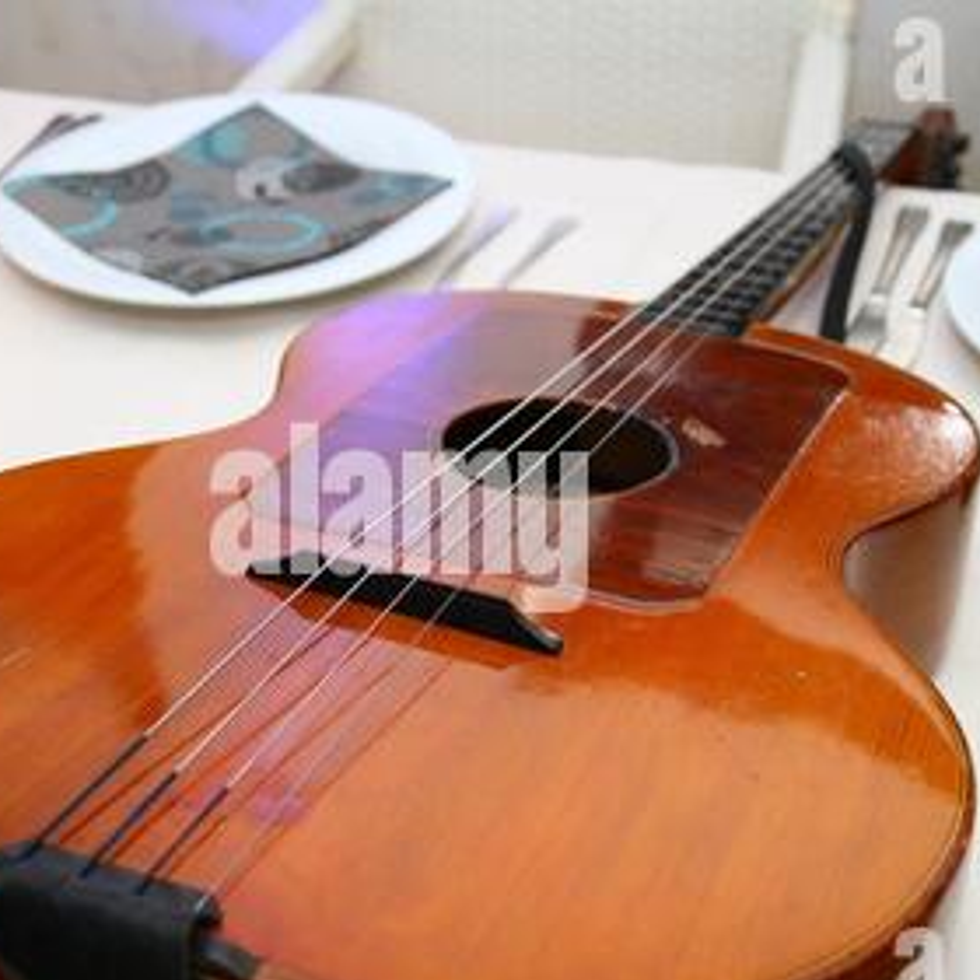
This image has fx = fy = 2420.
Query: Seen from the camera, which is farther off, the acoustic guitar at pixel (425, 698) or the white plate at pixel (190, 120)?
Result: white plate
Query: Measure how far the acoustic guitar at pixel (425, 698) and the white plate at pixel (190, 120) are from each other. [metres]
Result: 0.618
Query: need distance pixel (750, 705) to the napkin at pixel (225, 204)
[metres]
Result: 0.537
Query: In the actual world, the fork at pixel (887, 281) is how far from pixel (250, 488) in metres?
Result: 0.420
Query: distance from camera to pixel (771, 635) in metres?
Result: 0.957
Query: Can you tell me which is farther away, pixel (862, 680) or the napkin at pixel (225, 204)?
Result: napkin at pixel (225, 204)
